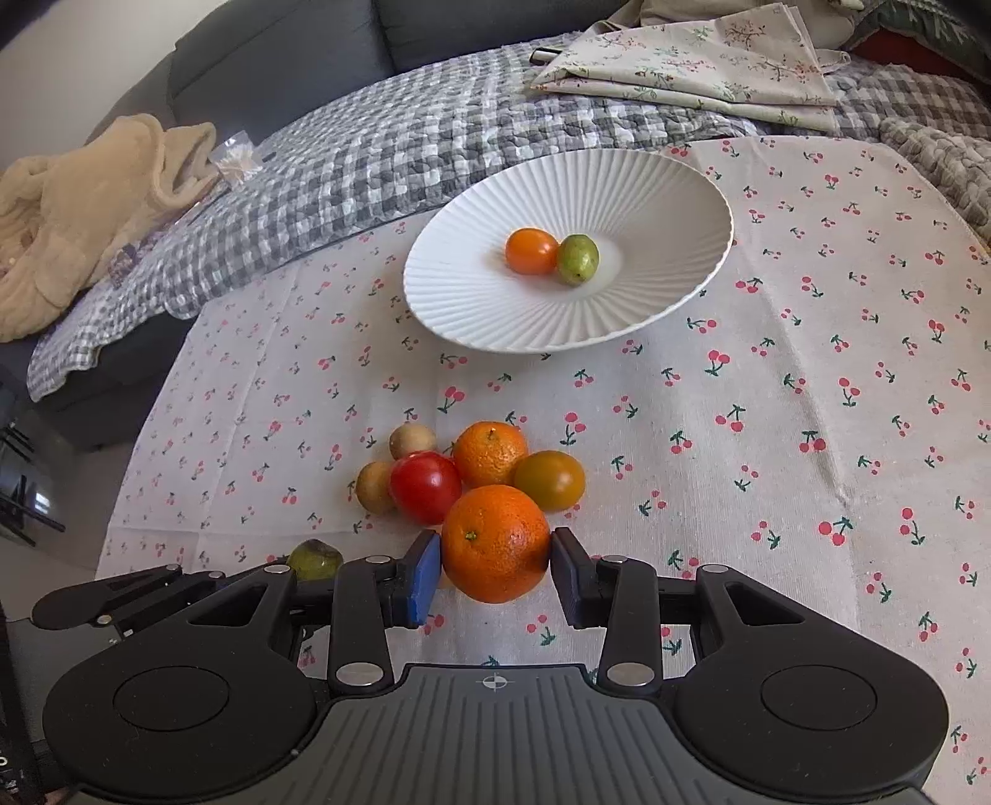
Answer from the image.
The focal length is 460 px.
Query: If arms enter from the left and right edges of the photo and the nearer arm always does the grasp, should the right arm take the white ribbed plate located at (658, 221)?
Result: yes
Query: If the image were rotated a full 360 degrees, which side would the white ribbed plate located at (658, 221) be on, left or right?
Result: right
